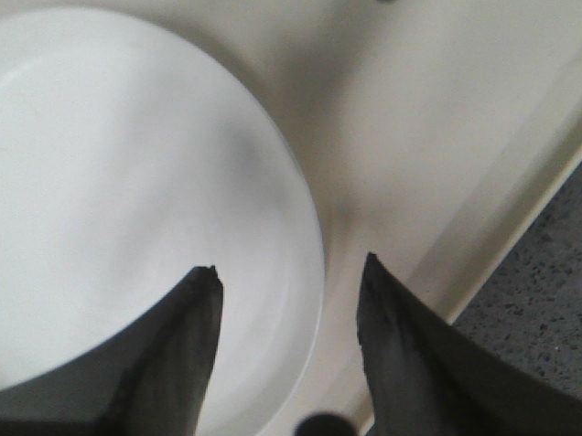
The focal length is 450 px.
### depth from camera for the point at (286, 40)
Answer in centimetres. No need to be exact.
That's 16cm.

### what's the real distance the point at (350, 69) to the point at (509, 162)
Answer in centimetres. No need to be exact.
Roughly 6cm in a straight line.

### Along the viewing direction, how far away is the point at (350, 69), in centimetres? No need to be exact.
It's about 16cm away.

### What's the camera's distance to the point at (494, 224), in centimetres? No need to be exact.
Roughly 16cm.

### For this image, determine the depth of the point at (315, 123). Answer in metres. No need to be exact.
About 0.17m from the camera.

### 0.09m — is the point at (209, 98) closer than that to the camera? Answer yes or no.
no

